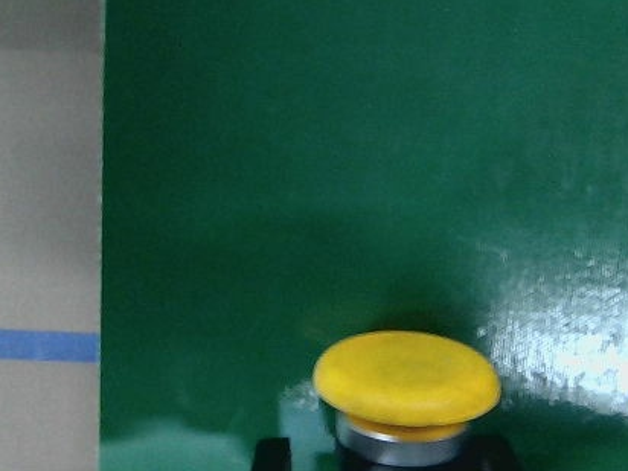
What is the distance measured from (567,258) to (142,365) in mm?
98

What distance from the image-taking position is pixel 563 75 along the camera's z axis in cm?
15.1

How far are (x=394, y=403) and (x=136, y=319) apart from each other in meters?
0.058

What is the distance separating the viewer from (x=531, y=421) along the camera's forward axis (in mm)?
164

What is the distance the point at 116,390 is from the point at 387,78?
9.1 cm

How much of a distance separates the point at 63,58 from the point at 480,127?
5.43 inches

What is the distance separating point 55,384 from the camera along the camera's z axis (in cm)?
23.8

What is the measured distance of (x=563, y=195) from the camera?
6.13 inches

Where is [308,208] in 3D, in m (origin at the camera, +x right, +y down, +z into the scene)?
(-0.001, -0.006, 0.151)

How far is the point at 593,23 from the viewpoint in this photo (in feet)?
0.491

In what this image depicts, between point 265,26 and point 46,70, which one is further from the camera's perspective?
point 46,70

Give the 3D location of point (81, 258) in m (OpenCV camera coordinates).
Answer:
(-0.075, 0.007, 0.231)

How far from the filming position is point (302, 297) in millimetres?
154

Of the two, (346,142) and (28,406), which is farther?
(28,406)

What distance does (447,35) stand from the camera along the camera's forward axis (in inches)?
5.86

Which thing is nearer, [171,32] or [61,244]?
[171,32]

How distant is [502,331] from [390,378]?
0.102 ft

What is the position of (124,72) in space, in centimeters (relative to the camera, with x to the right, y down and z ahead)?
(-3.9, -3.4, 14.7)

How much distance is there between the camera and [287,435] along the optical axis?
0.160m

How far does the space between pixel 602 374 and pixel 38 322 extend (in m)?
0.173

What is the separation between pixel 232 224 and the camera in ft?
0.501
